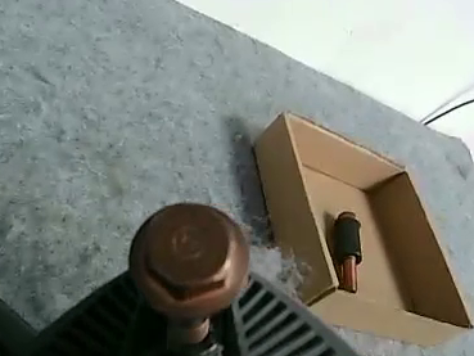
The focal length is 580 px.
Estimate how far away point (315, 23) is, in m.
0.597
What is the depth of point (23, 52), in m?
0.365
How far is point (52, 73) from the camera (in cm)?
36.9
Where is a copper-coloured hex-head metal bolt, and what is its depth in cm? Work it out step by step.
Location: (190, 249)
Opposite edges: (160, 209), (220, 310)
Apparent span = sqrt((220 - 160)**2 + (310 - 209)**2) = 117 px
Physical span ~ 2.1 cm
Distance = focal length * physical span / apparent span = 580 * 2.1 / 117 = 10.4 cm
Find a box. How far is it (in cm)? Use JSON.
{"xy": [319, 175], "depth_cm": 49.8}
